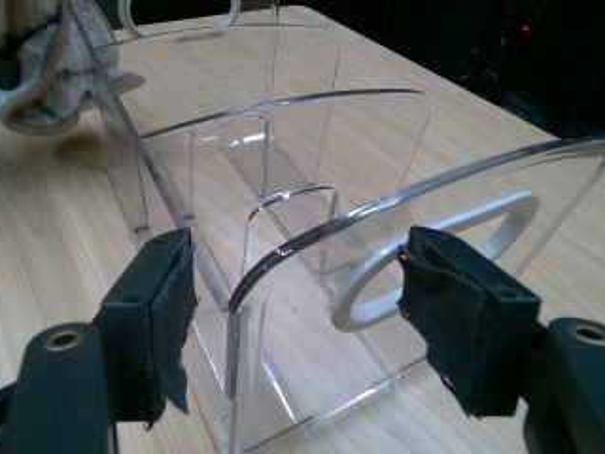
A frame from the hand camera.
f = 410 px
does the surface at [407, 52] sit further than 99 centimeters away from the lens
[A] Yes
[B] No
A

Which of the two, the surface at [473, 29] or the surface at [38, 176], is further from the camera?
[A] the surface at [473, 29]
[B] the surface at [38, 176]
A

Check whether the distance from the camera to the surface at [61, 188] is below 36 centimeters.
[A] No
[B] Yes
B

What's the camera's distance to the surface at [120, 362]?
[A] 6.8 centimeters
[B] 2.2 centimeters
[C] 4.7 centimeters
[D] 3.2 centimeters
A

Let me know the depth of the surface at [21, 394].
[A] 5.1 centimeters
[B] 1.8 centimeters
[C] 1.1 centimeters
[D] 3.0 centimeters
A

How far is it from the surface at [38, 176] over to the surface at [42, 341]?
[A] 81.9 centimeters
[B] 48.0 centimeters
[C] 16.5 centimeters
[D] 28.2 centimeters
D

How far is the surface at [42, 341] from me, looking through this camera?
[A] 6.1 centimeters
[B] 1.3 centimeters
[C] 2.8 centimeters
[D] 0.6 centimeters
A

